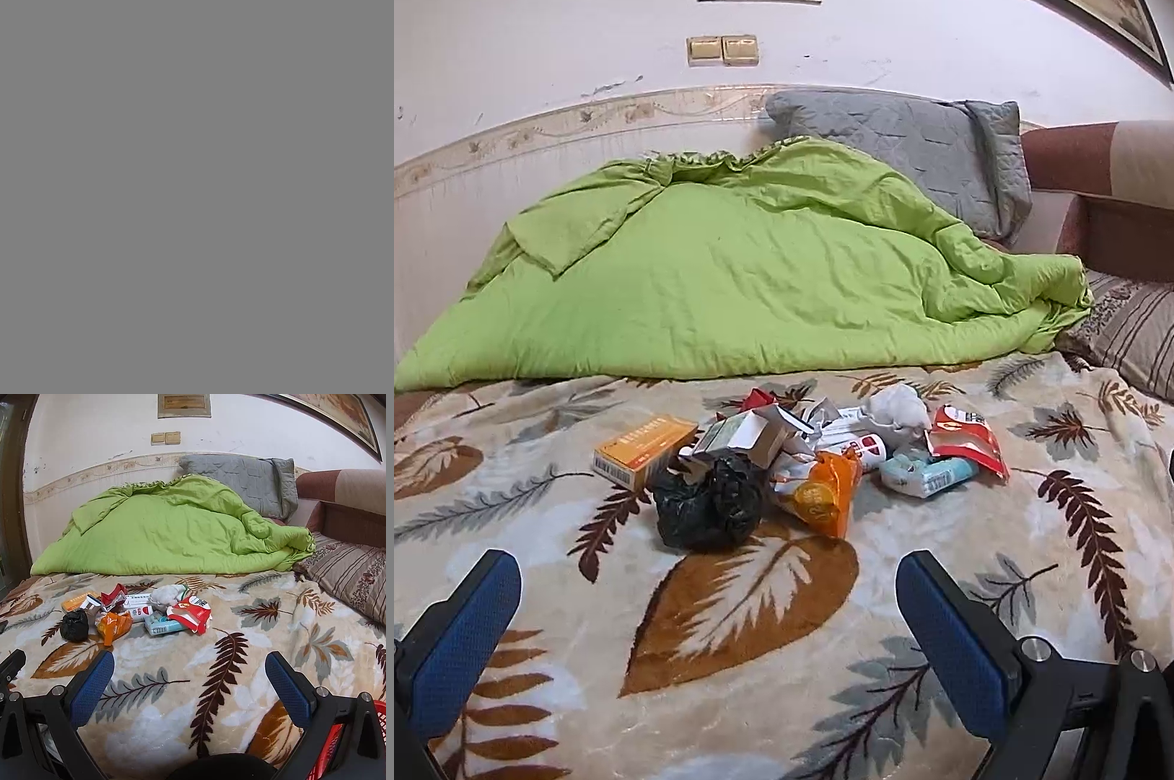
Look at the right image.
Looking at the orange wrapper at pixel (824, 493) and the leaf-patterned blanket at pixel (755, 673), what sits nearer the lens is the leaf-patterned blanket.
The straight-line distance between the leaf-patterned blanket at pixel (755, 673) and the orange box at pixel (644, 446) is 9.3 inches.
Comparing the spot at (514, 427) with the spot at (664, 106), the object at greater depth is the spot at (664, 106).
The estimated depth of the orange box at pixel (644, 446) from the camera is 14.7 inches.
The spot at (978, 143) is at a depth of 36.5 inches.
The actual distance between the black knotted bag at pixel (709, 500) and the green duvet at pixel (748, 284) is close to 19.5 inches.
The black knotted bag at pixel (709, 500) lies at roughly 10.8 inches from the camera.
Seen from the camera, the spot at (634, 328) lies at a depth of 24.4 inches.
